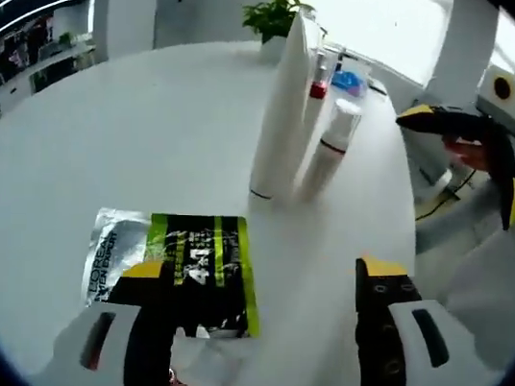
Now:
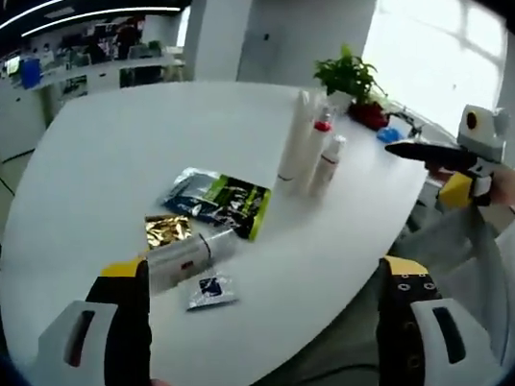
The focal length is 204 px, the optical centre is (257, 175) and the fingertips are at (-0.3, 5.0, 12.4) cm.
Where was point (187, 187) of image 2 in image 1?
[109, 262]
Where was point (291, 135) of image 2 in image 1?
[273, 117]
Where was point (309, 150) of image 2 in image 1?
[303, 135]
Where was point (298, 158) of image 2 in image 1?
[288, 156]
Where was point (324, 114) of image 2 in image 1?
[318, 69]
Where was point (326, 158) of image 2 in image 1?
[329, 145]
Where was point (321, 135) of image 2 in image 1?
[318, 106]
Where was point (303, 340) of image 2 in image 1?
out of view
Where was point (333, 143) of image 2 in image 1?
[341, 118]
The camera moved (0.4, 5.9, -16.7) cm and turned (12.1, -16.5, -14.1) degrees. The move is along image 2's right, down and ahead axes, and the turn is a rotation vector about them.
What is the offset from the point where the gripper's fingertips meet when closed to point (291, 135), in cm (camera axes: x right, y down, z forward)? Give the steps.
Match in image 1: (273, 117)
Lens distortion: small
Without the rotation = (273, 117) rotated by (-12.1, 16.5, 14.1) degrees = (342, 172)
Shift in x = 342 - 291 = 51 px
Pixels from centre = 342 - 257 = 85 px
Depth = (focal length * move right - pixels from centre * move ahead) / shift = (204 * 0.4 - 85 * (-16.7)) / 51 = (81.6 - (-1419.5)) / 51 = 1501.1 / 51 = 29.4 cm
Right of the camera = (x - centre x) * depth / focal length = (291 - 257) * 29.4 / 204 = 4.9 cm
Down from the camera = (y - centre y) * depth / focal length = (135 - 175) * 29.4 / 204 = -5.8 cm
From the fingertips = (right, down, depth) - fingertips = (4.9, -5.8, 29.4) - (-0.3, 5.0, 12.4) = (5.2, -10.8, 17.0) cm
Would closing now pinch that exact spot? no
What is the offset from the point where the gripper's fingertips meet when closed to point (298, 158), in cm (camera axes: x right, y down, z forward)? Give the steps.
Match in image 1: (288, 156)
Lens distortion: small
Without the rotation = (288, 156) rotated by (-12.1, 16.5, 14.1) degrees = (351, 216)
Shift in y = 216 - 158 = 58 px
Pixels from centre = 216 - 175 = 41 px
Depth = (focal length * move down - pixels from centre * move ahead) / shift = (204 * 5.9 - 41 * (-16.7)) / 58 = (1203.6 - (-684.7)) / 58 = 1888.3 / 58 = 32.6 cm
Right of the camera = (x - centre x) * depth / focal length = (298 - 257) * 32.6 / 204 = 6.6 cm
Down from the camera = (y - centre y) * depth / focal length = (158 - 175) * 32.6 / 204 = -2.7 cm
From the fingertips = (right, down, depth) - fingertips = (6.6, -2.7, 32.6) - (-0.3, 5.0, 12.4) = (6.9, -7.7, 20.2) cm
Would closing now pinch that exact spot? no
